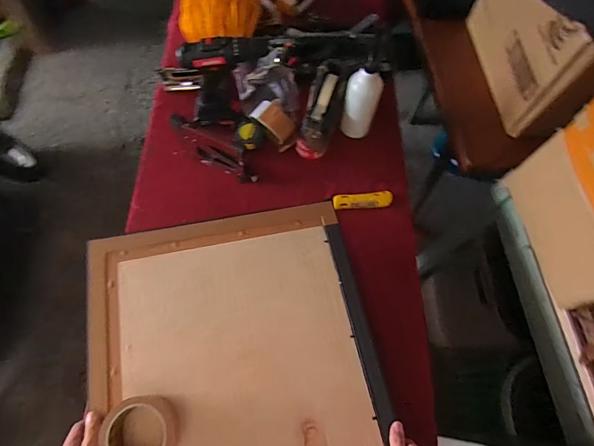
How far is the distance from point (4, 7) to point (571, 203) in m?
2.60

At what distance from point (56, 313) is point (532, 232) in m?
1.55

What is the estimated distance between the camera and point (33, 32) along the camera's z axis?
1793 mm

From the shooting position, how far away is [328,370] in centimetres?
59.2

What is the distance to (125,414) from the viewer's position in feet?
1.74

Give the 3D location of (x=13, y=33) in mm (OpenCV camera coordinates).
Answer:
(-1523, -1013, 1870)

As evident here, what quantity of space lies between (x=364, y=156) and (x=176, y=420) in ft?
2.10

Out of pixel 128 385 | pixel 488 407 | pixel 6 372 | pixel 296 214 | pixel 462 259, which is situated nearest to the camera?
pixel 128 385

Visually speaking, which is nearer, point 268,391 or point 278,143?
point 268,391

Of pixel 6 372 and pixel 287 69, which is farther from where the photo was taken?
pixel 6 372

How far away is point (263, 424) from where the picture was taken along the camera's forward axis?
0.55 m

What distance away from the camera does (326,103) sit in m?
0.78

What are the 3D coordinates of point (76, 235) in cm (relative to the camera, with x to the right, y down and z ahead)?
(-91.1, 5.2, 145.2)

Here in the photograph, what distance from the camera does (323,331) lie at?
24.28 inches

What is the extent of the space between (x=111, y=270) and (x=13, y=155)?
128.5cm

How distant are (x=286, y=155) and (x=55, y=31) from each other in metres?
1.75

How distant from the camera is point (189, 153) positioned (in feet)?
2.67

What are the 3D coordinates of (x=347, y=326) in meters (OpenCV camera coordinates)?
(0.085, 0.177, 0.627)

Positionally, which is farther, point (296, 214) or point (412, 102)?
point (412, 102)

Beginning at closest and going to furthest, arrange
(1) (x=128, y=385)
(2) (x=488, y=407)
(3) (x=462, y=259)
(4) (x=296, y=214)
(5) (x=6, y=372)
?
1. (1) (x=128, y=385)
2. (4) (x=296, y=214)
3. (2) (x=488, y=407)
4. (3) (x=462, y=259)
5. (5) (x=6, y=372)

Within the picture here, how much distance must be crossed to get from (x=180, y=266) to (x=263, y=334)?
0.624 ft

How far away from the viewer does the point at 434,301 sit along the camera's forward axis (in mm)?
1324

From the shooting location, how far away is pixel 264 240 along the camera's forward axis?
67.5 centimetres
